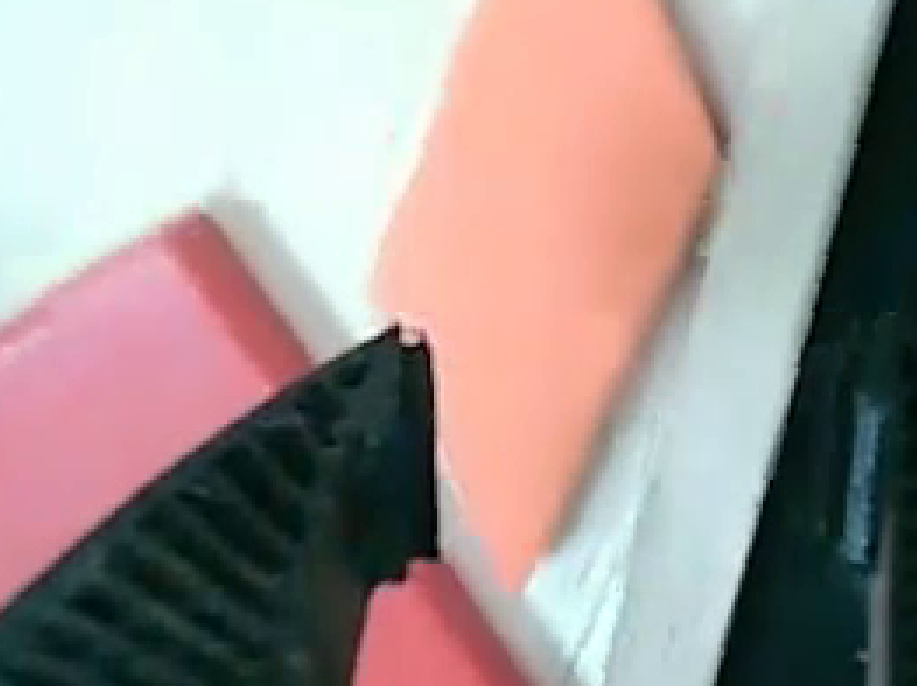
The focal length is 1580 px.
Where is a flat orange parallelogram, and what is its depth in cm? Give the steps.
Location: (554, 145)
Edge pixels: (420, 143), (695, 247)
Apparent span = sqrt((695 - 420)^2 + (247 - 143)^2) = 294 px
Physical span ≈ 2.8 cm
Depth = focal length * physical span / apparent span = 1580 * 2.8 / 294 = 15.0 cm
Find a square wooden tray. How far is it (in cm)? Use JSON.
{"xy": [852, 61], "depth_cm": 14.0}
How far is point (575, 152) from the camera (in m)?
0.15
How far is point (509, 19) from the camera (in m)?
0.14
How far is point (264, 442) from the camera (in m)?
0.11
